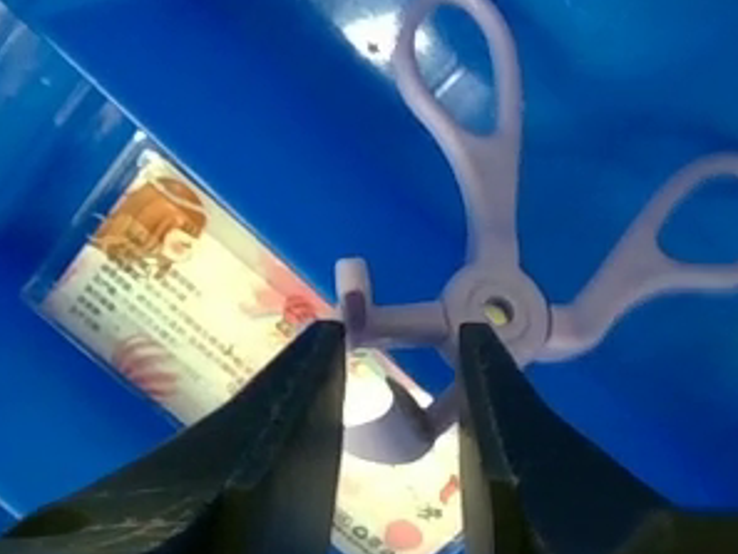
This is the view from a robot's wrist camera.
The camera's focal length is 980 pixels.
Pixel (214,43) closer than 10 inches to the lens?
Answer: Yep.
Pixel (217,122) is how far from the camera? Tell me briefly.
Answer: Looks like 6.9 inches.
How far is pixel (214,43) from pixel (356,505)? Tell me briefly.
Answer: approx 4.3 inches
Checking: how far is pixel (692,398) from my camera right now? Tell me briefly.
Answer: It's 8.5 inches away.
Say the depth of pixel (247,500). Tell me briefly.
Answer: I'd say 3.5 inches.
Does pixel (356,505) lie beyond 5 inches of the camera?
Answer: Yep.
